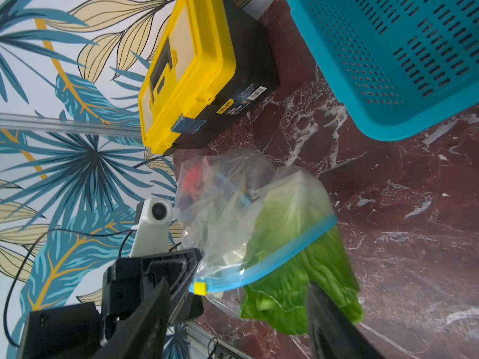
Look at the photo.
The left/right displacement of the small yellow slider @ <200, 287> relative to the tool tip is 32 millimeters to the left.
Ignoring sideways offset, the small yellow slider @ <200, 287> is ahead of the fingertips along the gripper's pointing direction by 57 millimeters.
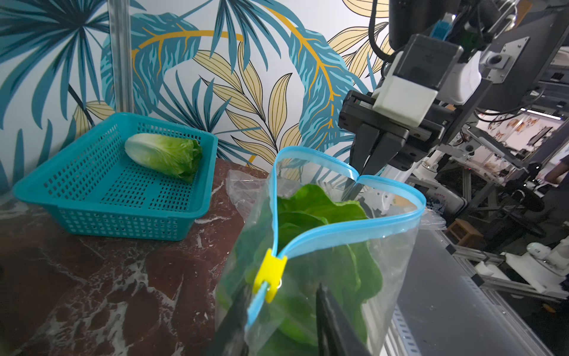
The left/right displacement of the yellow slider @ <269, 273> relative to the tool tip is 6 millimeters to the left.
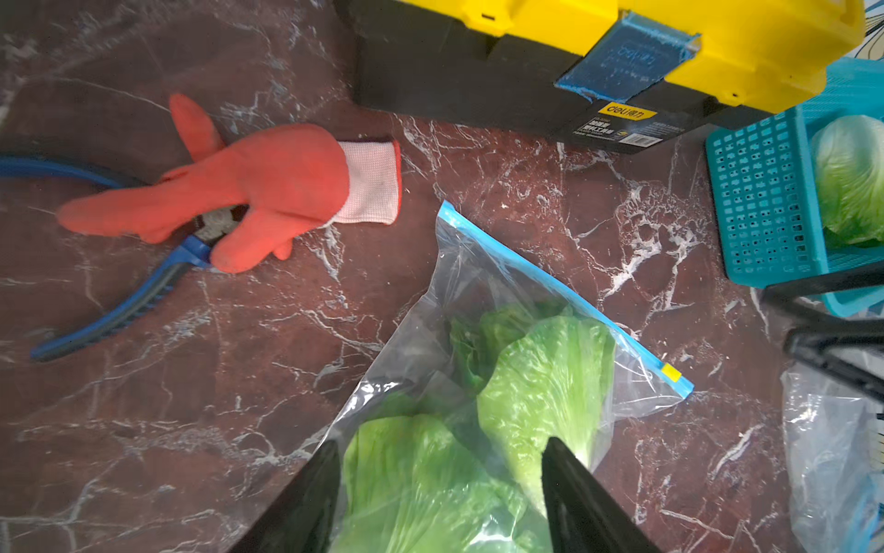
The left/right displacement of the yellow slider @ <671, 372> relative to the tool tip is 201 millimeters to the right.
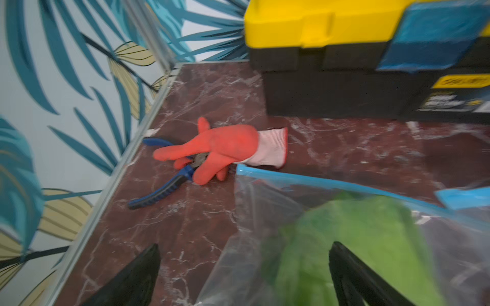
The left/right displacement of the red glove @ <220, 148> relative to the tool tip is 36 millimeters to the left.
